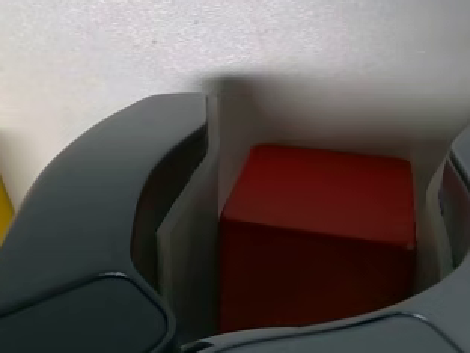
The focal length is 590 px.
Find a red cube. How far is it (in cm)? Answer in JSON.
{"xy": [317, 227], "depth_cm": 11.6}
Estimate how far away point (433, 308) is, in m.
0.066
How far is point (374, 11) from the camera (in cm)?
13.0
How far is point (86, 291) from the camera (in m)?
0.076
